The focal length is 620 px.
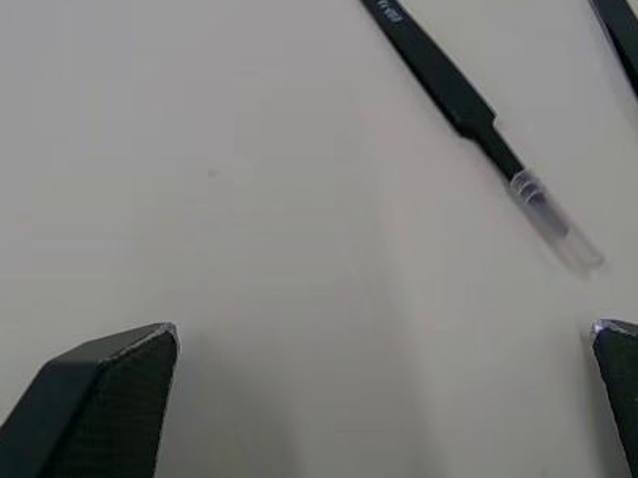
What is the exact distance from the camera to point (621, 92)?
6.10 inches

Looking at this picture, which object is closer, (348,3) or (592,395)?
(592,395)

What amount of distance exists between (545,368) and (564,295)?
0.055 feet

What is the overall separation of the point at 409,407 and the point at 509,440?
17 millimetres

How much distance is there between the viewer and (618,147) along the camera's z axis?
14.2 cm

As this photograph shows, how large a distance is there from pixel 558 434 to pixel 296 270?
0.06 meters

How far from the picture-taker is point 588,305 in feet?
0.37

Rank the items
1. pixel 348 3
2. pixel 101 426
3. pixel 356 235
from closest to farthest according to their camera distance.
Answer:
pixel 101 426 < pixel 356 235 < pixel 348 3

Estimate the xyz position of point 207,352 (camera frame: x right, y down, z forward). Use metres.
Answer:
(-0.020, 0.020, 0.110)

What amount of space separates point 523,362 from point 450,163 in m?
0.05

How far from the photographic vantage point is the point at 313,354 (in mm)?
109

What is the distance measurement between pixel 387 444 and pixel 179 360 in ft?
0.13

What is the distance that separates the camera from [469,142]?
0.473 feet

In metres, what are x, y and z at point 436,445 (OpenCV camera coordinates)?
(0.019, 0.033, 0.098)

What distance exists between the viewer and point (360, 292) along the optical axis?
0.12 m

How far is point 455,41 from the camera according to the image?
173 mm

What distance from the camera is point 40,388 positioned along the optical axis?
0.220ft

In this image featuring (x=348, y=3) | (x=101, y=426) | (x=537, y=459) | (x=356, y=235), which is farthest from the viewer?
(x=348, y=3)

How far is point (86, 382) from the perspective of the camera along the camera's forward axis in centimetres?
6.8

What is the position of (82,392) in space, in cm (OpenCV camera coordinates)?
(-2.6, 1.7, 6.7)

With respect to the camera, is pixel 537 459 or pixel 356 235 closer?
pixel 537 459

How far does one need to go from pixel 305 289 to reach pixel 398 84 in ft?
0.23

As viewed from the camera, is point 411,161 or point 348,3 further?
point 348,3
